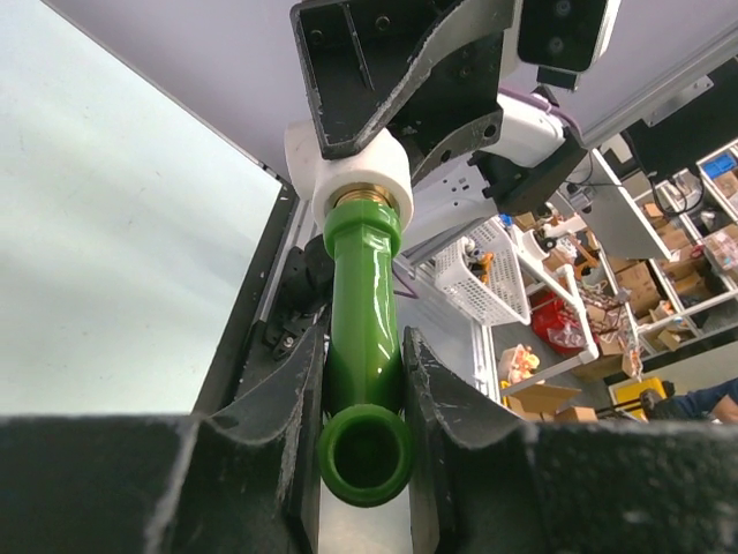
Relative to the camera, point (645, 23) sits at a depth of 67.5cm.
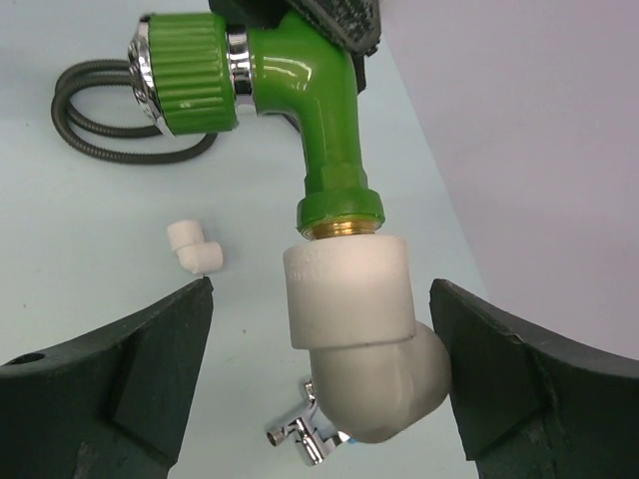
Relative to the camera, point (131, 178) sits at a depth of 45.3cm.
